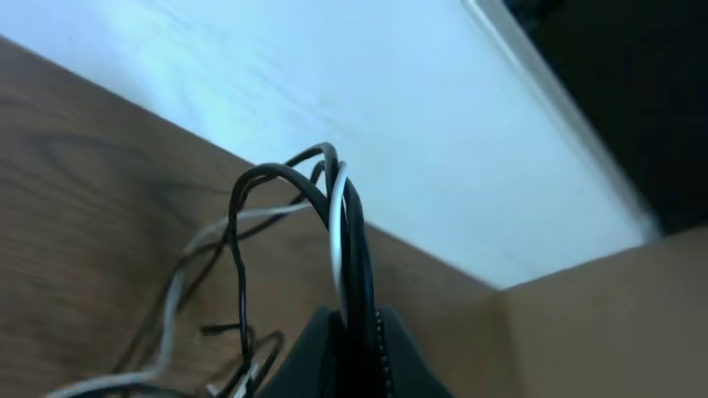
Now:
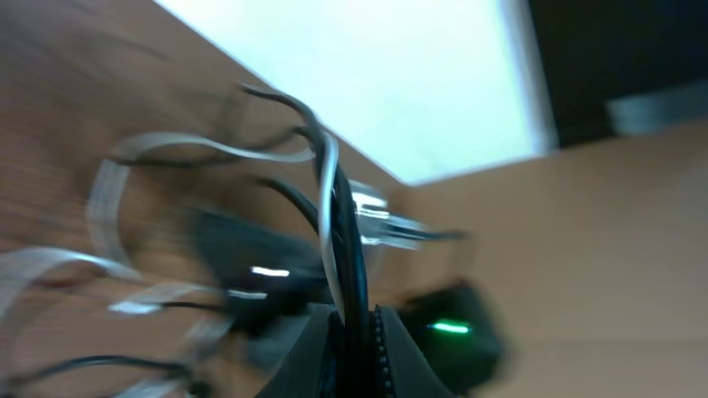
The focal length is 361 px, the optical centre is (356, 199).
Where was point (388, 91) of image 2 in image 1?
[468, 208]
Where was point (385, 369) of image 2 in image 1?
on the gripper
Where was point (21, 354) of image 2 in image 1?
out of view
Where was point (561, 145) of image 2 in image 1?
[666, 232]
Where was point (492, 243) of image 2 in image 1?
[618, 352]
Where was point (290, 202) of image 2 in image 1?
hidden
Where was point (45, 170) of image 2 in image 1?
[199, 325]
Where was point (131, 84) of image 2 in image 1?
[255, 242]
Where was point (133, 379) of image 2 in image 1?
out of view
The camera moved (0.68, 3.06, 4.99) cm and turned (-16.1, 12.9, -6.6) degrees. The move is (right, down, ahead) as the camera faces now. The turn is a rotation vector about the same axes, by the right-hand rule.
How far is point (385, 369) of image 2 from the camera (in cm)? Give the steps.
Match in image 1: it moves with the camera, so can't triangulate
Estimated depth ≈ 6.6 cm
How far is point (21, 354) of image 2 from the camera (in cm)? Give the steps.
Match in image 1: out of view, so can't triangulate
Estimated depth ≈ 27.6 cm
